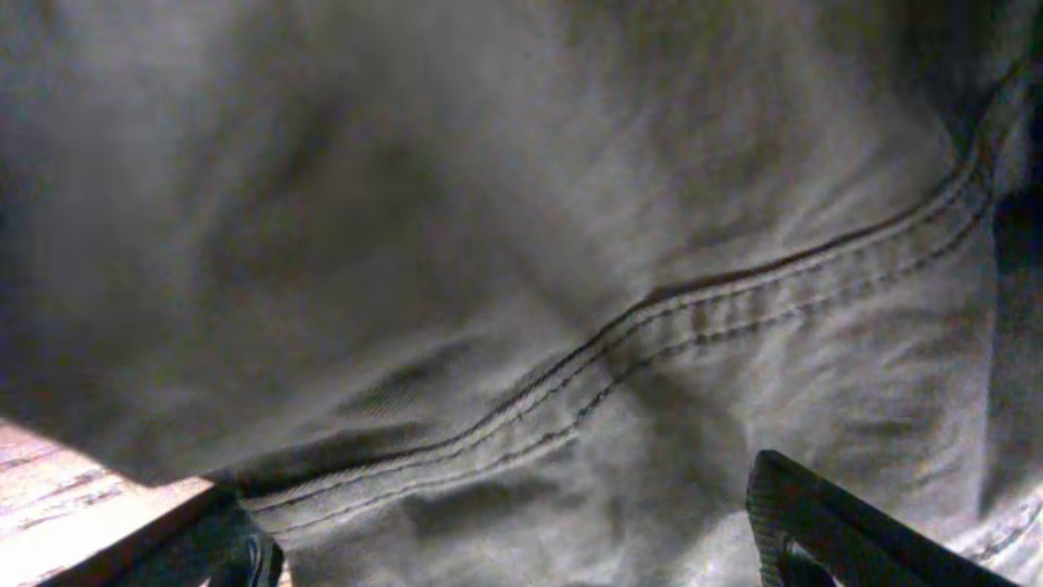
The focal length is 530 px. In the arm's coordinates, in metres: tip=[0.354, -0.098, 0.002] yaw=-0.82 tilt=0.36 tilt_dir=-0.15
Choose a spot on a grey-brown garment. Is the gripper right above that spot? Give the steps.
Grey-brown garment: pixel (468, 260)
Spot straight below the gripper: (497, 440)
Offset right in the image ~ -0.005 m
Offset up in the image ~ 0.037 m
Image right, in the arm's axes = (cos(yaw), sin(yaw)) = (cos(-0.82), sin(-0.82)) = (0.682, -0.731)
Image up, in the arm's axes = (-sin(yaw), cos(yaw)) = (0.731, 0.682)
Move = offset right * image right + offset up * image up = -0.005 * (0.682, -0.731) + 0.037 * (0.731, 0.682) = (0.024, 0.029) m
Target = tip + move = (0.354, -0.098) + (0.024, 0.029) = (0.378, -0.069) m
Length of the move = sqrt(0.024**2 + 0.029**2) = 0.038 m
Lined up (within 0.02 m)? 0.038 >= 0.02, so no
